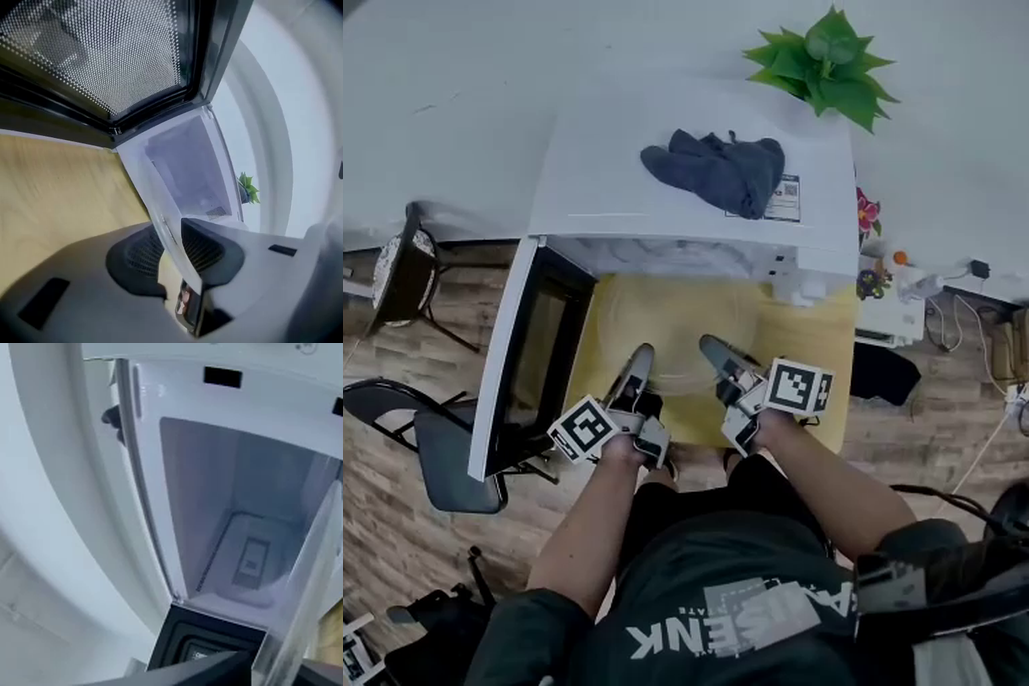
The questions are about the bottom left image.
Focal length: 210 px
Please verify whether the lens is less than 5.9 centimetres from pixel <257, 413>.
No
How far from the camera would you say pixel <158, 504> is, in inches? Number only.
8.7
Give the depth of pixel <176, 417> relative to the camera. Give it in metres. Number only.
0.152
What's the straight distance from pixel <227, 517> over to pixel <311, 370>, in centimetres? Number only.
38.6
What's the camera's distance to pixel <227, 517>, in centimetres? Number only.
46.1
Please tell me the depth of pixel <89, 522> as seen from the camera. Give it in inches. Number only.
33.5
